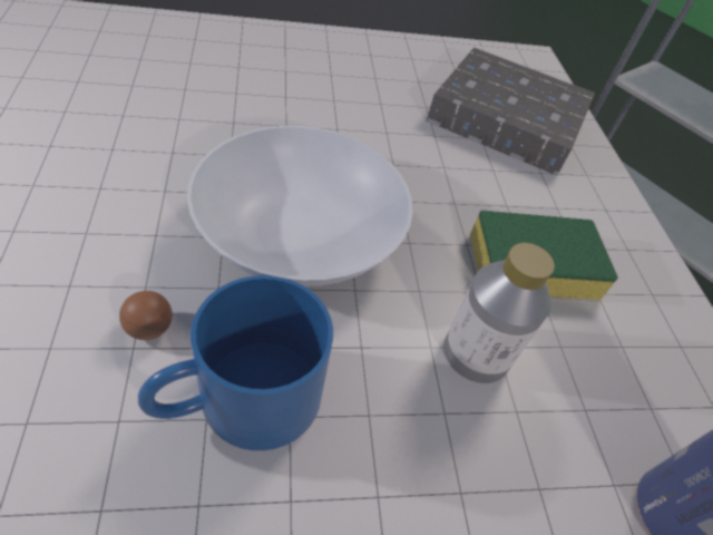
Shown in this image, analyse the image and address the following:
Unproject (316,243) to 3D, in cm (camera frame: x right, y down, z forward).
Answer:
(-3.6, -2.2, 48.9)

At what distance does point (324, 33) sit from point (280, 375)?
53.4 cm

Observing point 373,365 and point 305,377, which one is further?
point 373,365

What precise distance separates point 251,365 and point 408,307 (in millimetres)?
142

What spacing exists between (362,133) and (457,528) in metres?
0.419

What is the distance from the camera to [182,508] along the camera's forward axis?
0.335 m

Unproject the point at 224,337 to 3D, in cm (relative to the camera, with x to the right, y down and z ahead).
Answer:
(-9.4, 4.9, 38.4)

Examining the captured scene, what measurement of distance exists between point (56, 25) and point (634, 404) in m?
0.757

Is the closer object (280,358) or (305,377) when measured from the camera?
(305,377)

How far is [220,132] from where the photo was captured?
0.578 metres

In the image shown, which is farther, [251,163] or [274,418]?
[251,163]

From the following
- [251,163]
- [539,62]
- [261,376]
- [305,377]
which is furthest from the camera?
[539,62]

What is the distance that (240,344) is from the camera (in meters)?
0.406

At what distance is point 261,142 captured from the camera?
0.512 meters

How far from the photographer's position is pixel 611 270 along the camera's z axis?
0.478 metres

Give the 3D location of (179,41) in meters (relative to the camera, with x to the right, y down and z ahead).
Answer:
(-0.223, -0.285, 0.683)

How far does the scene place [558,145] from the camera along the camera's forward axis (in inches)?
23.16

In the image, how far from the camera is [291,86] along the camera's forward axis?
65.4 cm

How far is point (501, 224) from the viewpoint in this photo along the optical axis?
497mm

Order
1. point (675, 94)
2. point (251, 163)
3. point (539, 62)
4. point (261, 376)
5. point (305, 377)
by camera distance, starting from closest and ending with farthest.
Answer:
point (305, 377)
point (261, 376)
point (251, 163)
point (539, 62)
point (675, 94)

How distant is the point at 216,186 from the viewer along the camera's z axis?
48.2 cm

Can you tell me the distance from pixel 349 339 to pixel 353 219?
13.1cm

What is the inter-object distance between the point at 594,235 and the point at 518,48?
1.384ft
